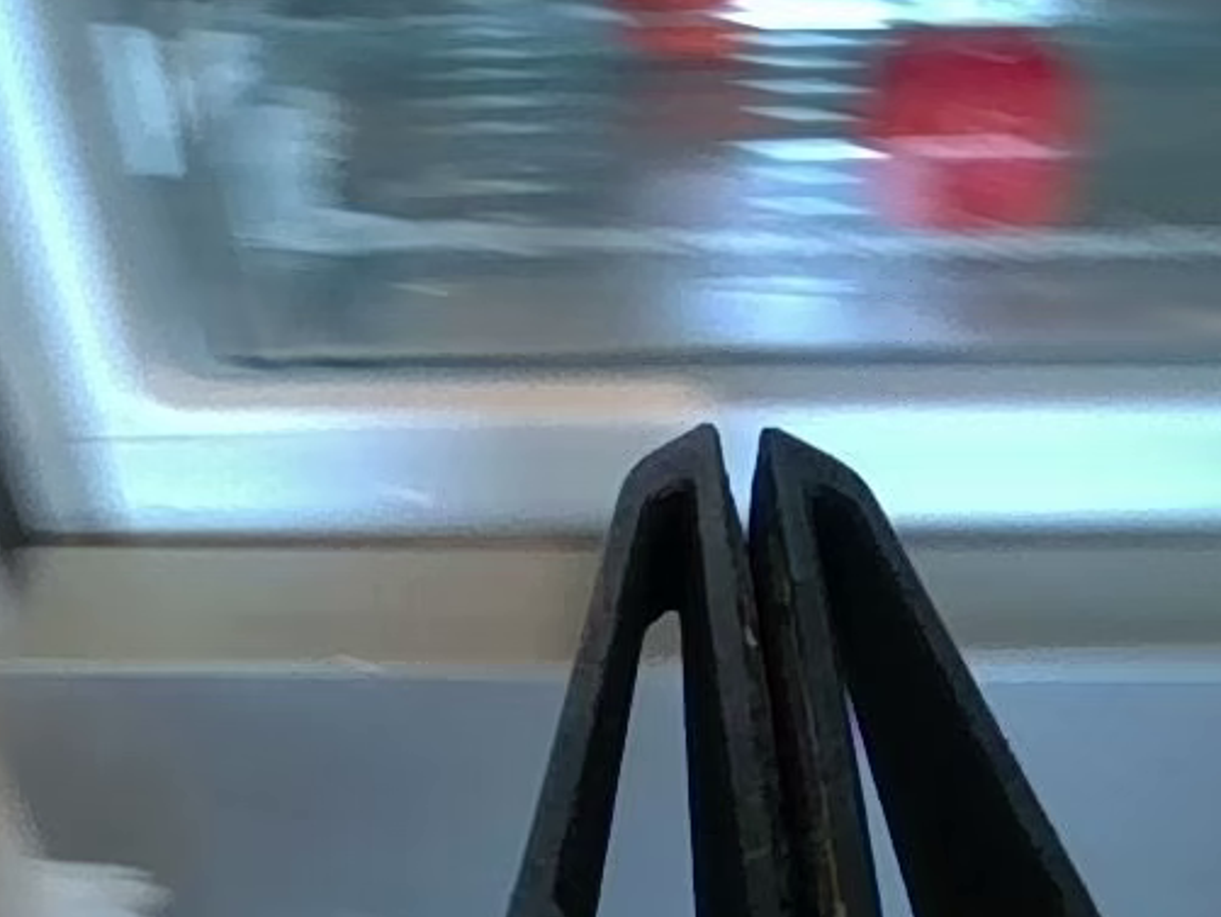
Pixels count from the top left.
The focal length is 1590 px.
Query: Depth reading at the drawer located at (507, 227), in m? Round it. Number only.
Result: 0.52
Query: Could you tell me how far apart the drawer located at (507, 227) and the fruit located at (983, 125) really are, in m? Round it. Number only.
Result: 0.16
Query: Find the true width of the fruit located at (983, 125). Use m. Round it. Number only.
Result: 0.07
